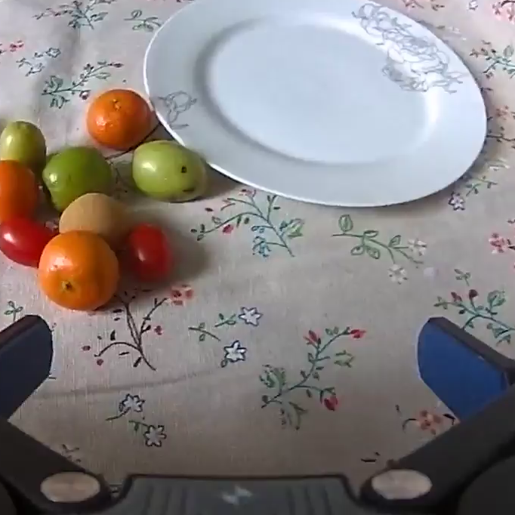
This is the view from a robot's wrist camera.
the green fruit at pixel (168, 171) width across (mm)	36
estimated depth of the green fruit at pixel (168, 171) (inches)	10.6
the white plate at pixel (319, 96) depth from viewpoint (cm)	33.4
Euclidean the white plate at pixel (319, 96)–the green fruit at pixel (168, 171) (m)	0.116
